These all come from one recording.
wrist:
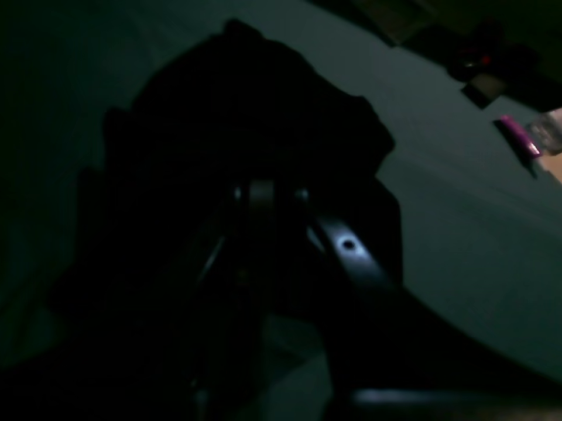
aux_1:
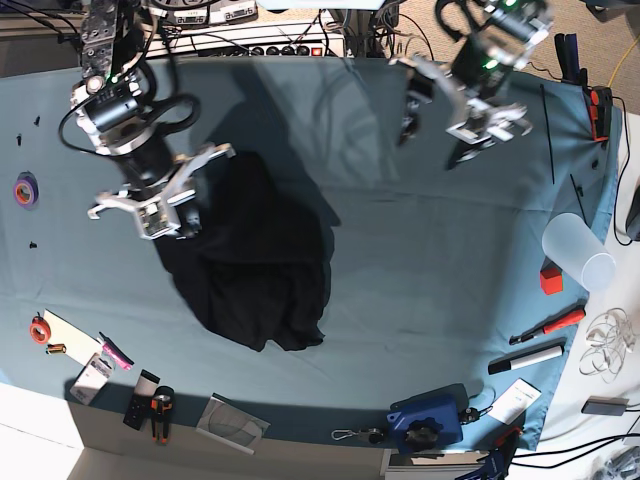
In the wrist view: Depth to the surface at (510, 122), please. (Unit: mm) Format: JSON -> {"value_mm": 378}
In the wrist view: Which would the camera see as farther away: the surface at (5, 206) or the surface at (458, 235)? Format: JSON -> {"value": "surface at (458, 235)"}
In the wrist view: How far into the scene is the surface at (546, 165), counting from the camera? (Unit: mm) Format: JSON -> {"value_mm": 372}
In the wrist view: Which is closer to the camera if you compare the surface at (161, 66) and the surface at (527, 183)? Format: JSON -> {"value": "surface at (161, 66)"}
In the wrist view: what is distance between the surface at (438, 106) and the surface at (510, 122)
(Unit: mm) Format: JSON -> {"value_mm": 94}
